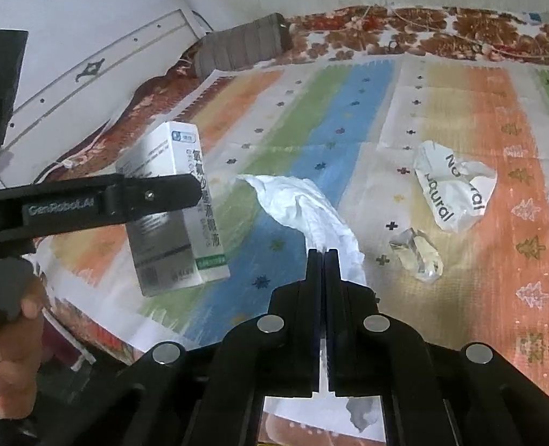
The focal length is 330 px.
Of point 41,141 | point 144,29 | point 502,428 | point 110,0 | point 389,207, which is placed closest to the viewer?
point 502,428

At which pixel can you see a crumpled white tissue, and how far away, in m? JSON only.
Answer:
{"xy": [300, 209], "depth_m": 0.149}

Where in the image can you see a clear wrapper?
[417, 256]

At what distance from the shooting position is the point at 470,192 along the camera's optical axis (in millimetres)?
367

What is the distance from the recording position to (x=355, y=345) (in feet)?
0.257

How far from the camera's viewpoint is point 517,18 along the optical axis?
698 mm

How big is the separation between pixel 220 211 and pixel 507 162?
485mm

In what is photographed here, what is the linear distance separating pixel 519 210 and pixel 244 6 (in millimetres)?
1384

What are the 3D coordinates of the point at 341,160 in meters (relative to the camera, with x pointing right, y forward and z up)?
(0.116, 0.561, 0.108)

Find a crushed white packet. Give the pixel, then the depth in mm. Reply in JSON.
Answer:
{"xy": [455, 183], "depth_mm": 381}

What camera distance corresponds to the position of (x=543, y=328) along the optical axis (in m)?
0.256

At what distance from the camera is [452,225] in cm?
39.1

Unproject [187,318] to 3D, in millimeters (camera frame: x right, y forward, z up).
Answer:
(-116, 415, -126)

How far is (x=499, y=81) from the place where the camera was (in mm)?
599

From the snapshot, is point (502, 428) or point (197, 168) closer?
point (502, 428)

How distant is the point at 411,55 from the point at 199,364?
94.7 centimetres

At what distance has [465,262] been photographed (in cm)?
35.2

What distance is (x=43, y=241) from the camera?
64.2 centimetres

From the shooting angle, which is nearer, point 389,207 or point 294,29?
point 389,207

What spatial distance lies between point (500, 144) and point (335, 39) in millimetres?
745
